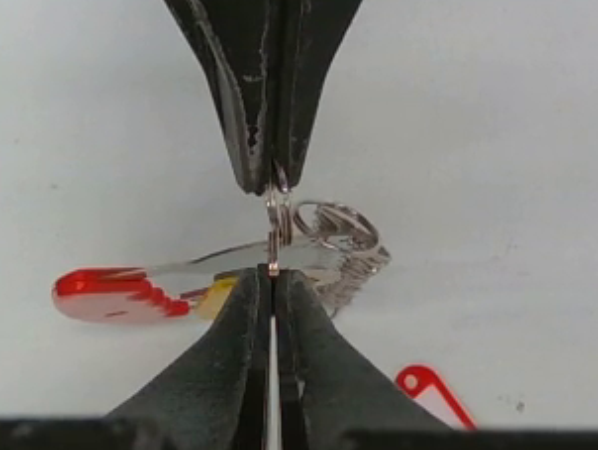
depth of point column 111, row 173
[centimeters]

30.9 centimeters.

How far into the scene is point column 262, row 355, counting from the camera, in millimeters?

That's 100 millimeters.

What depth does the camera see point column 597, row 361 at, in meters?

I'd say 0.358 meters.

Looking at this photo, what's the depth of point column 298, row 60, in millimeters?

Around 142 millimeters.

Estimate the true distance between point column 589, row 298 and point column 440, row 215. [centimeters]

approx 8.2 centimeters

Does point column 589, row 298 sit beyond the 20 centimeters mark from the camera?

yes

